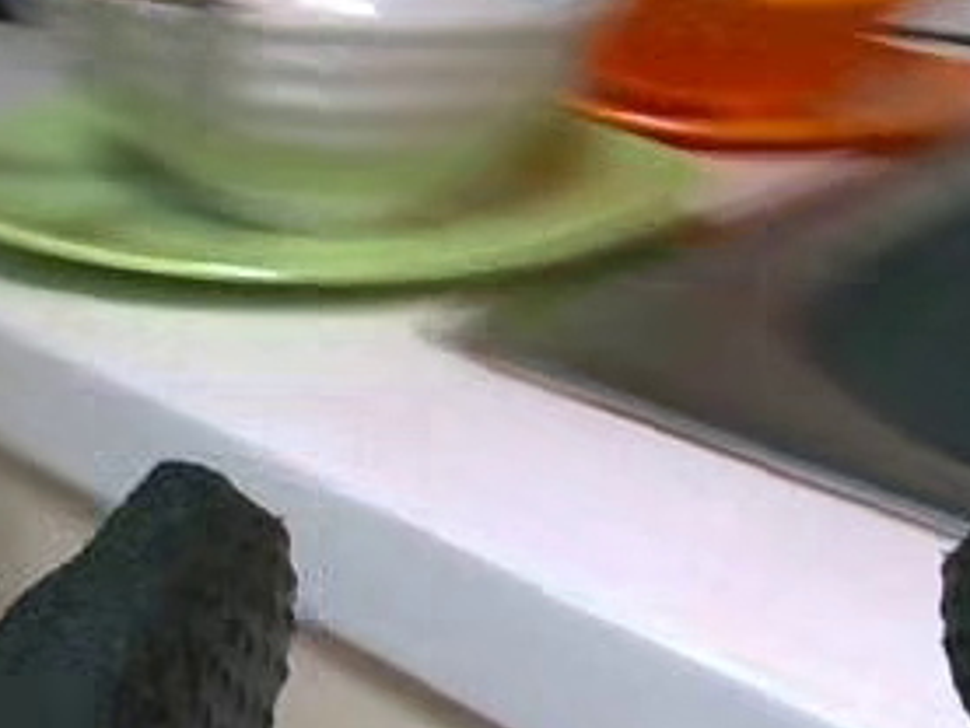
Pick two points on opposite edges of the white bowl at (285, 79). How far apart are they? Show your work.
True span ≈ 12.3 cm
Endpoints: (80, 66), (559, 98)
Apparent span = √((559 - 80)² + (98 - 66)²) = 480 px
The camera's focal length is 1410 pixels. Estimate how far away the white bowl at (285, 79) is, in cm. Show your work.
Depth = focal length × true span / apparent span = 1410 × 12.3 / 480 = 36.1 cm
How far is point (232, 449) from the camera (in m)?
0.29
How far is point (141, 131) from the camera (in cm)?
36.4
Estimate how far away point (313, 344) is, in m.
0.33
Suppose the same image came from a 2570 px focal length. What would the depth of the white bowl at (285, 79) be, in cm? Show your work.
Depth = focal length × true span / apparent span = 2570 × 12.3 / 480 = 65.9 cm
